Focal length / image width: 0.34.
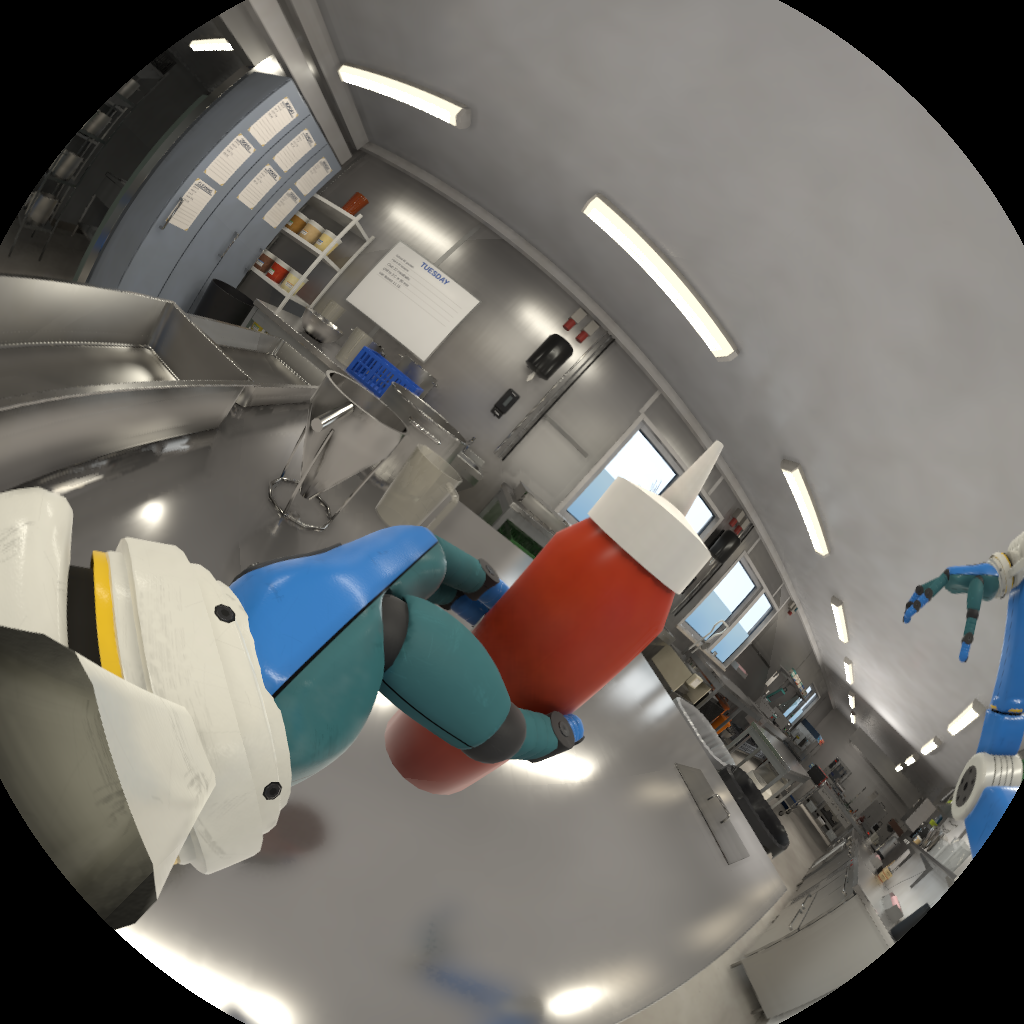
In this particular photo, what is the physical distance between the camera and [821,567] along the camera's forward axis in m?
2.540

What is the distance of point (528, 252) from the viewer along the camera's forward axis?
86.29 inches

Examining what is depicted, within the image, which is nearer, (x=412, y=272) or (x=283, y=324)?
(x=283, y=324)

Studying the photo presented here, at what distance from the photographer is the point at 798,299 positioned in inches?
35.70

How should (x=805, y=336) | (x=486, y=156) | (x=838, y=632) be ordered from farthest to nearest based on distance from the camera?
1. (x=838, y=632)
2. (x=486, y=156)
3. (x=805, y=336)

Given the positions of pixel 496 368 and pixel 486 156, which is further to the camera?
pixel 496 368

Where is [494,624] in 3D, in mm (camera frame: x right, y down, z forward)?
(-7, 46, 136)

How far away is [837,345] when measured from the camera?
0.895 m

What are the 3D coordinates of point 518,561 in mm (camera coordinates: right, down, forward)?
(22, 170, 1189)

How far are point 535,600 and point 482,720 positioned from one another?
2.07 inches

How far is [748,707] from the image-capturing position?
3.426 meters

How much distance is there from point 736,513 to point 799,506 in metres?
1.104

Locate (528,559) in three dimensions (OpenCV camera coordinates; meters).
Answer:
(0.063, 0.181, 1.316)

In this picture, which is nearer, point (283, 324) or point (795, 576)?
point (283, 324)

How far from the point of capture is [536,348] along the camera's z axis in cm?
252.2

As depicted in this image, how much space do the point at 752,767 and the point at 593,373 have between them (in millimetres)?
7597

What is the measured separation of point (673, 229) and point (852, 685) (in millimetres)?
7662

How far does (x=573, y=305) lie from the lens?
243.7 cm

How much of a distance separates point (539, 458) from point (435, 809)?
2.679 m

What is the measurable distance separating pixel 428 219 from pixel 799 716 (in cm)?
1165.5

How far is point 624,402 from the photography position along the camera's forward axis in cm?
273.8

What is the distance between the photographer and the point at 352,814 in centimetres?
18.3

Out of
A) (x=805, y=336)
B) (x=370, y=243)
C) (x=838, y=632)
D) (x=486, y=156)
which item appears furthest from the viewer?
(x=838, y=632)
